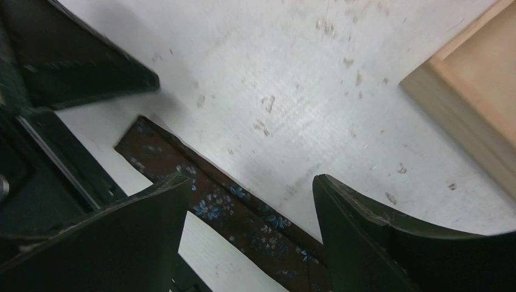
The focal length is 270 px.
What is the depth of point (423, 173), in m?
0.200
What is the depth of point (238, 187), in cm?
22.1
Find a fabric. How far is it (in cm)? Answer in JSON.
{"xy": [283, 250], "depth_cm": 20.4}
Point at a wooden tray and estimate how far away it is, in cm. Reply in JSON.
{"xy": [461, 84], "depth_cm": 15.5}
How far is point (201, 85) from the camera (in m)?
0.234
